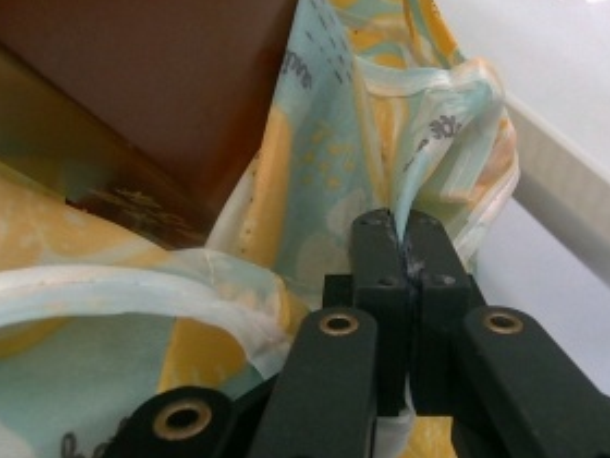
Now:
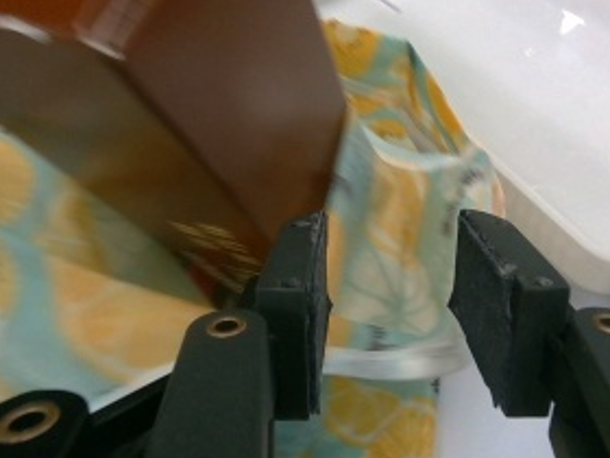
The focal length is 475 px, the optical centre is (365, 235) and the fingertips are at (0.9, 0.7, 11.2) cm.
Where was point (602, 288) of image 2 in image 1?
out of view
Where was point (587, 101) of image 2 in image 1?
out of view
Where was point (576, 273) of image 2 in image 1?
out of view
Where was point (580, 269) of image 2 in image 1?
out of view
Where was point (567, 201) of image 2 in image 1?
out of view
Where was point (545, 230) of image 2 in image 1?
[592, 191]
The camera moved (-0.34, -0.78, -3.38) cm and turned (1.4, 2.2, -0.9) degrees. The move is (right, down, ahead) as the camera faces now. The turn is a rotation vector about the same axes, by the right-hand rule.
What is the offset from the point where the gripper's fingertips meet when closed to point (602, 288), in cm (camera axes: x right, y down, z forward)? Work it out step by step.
In image 1: out of view, so can't triangulate
Depth ≈ 20.9 cm
Right of the camera = (x - centre x) · depth / focal length = (602 - 365) · 20.9 / 475 = 10.4 cm
Down from the camera = (y - centre y) · depth / focal length = (288 - 235) · 20.9 / 475 = 2.3 cm
Offset = (right, down, depth) - fingertips = (10.4, 2.3, 20.9) - (0.9, 0.7, 11.2) = (9.5, 1.6, 9.7) cm
Would closing now pinch that exact spot? no
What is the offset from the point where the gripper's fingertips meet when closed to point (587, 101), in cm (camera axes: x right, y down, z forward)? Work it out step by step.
In image 1: out of view, so can't triangulate
Depth ≈ 27.6 cm
Right of the camera = (x - centre x) · depth / focal length = (587 - 365) · 27.6 / 475 = 12.9 cm
Down from the camera = (y - centre y) · depth / focal length = (101 - 235) · 27.6 / 475 = -7.8 cm
Offset = (right, down, depth) - fingertips = (12.9, -7.8, 27.6) - (0.9, 0.7, 11.2) = (12.0, -8.5, 16.4) cm
Would closing now pinch that exact spot? no
